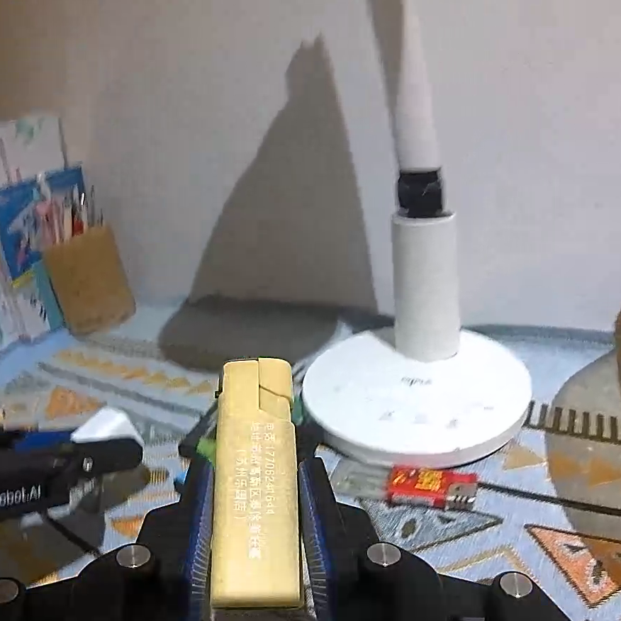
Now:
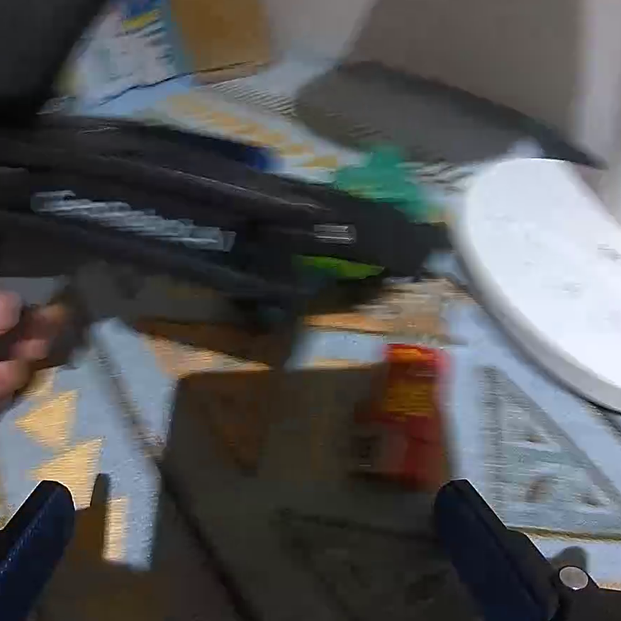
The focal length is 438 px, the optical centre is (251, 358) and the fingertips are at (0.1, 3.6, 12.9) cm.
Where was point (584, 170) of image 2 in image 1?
[382, 332]
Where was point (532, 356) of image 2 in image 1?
[377, 462]
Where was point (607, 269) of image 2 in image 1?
[409, 391]
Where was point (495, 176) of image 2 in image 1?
[322, 362]
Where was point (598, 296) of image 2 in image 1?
[405, 411]
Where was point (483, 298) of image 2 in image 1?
[333, 444]
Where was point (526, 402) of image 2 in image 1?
[380, 489]
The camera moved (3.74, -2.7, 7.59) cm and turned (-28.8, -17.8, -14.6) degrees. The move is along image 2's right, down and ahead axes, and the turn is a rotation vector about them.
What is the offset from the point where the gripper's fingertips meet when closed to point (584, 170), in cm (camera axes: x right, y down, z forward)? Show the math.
In image 1: (382, 332)
Lens distortion: too large to triangulate
Estimated depth ≈ 16.6 cm
Right of the camera ≈ 17.7 cm
Down from the camera ≈ -10.0 cm
Offset = (right, down, depth) - fingertips = (17.7, -10.0, 16.6) - (0.1, 3.6, 12.9) = (17.6, -13.6, 3.7) cm
Is that point where the fingertips would close? no
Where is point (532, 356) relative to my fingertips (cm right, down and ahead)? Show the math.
In image 1: (377, 462)
Lens distortion: too large to triangulate
Estimated depth ≈ 12.3 cm
Right of the camera ≈ 9.3 cm
Down from the camera ≈ -0.1 cm
Offset = (right, down, depth) - fingertips = (9.3, -0.1, 12.3) - (0.1, 3.6, 12.9) = (9.2, -3.7, -0.6) cm
Is that point where the fingertips would close? no
